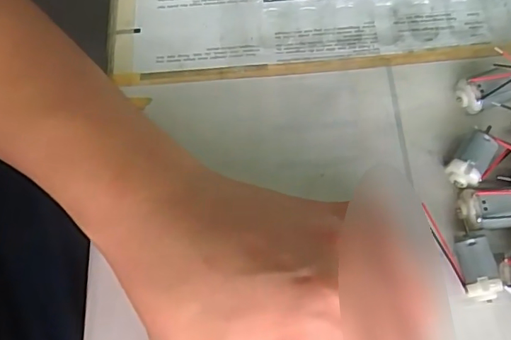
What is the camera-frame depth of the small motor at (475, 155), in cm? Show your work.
Edge pixels: (489, 135), (454, 185)
Actual size across the view ≈ 3.1 cm
Size in pixels = √((489 − 454)² + (185 − 135)²) = 61 px
Focal length ≈ 480 px
Distance from the camera = focal length × actual size / size in pixels = 480 × 3.1 / 61 = 24.4 cm
